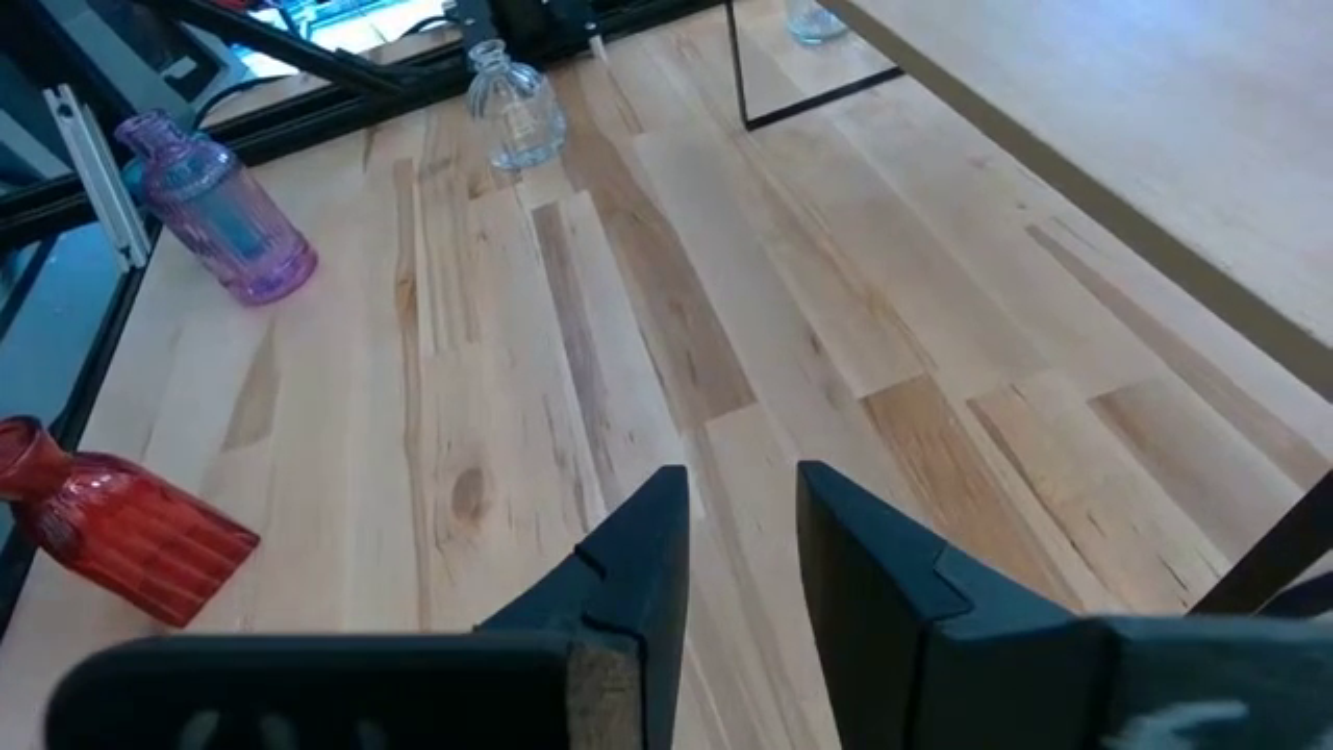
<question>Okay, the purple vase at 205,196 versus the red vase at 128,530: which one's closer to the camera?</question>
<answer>The closer one is the red vase.</answer>
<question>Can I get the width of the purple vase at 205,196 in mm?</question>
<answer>The purple vase at 205,196: about 61 millimetres.</answer>
